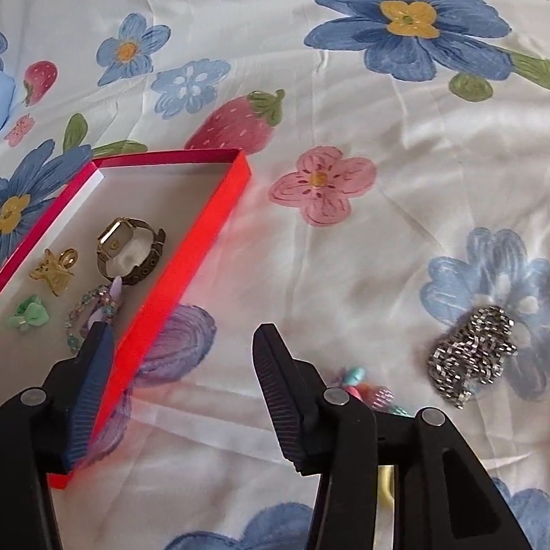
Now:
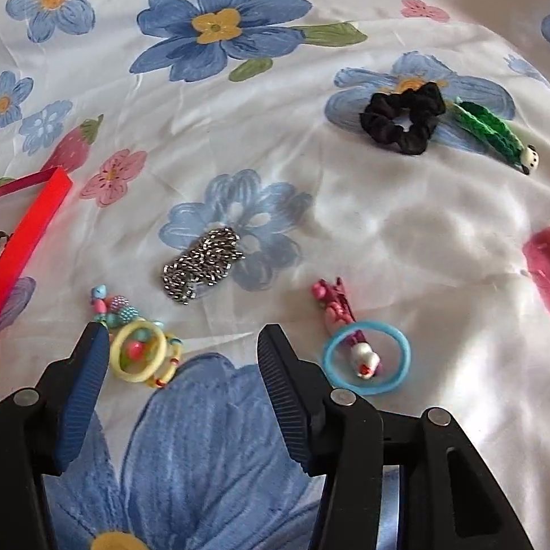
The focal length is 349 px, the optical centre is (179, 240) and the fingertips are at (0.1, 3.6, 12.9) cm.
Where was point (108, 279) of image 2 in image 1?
[351, 350]
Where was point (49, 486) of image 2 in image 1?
out of view
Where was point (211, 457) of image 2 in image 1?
out of view
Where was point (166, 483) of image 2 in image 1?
out of view
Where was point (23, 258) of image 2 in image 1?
[189, 275]
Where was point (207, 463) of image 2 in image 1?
out of view
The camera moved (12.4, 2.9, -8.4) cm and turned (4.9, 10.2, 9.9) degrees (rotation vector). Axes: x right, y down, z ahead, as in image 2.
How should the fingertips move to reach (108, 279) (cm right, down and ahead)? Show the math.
Match in image 1: (351, 350)
Lens distortion: too large to triangulate
Depth by eye: about 25.6 cm
Right of the camera = (x - centre x) * depth / focal length = (108 - 179) * 25.6 / 349 = -5.2 cm
Down from the camera = (y - centre y) * depth / focal length = (279 - 240) * 25.6 / 349 = 2.9 cm
From the fingertips = (right, down, depth) - fingertips = (-5.2, 2.9, 25.6) - (0.1, 3.6, 12.9) = (-5.3, -0.7, 12.7) cm
Would the fingertips close on that exact spot? no
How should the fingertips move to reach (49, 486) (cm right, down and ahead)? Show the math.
Match in image 1: out of view, so can't triangulate
Depth by eye: about 15.0 cm
Right of the camera: about -7.3 cm
Down from the camera: about 13.8 cm
From the fingertips = (right, down, depth) - fingertips = (-7.3, 13.8, 15.0) - (0.1, 3.6, 12.9) = (-7.4, 10.2, 2.1) cm
Would the fingertips close on that exact spot? no
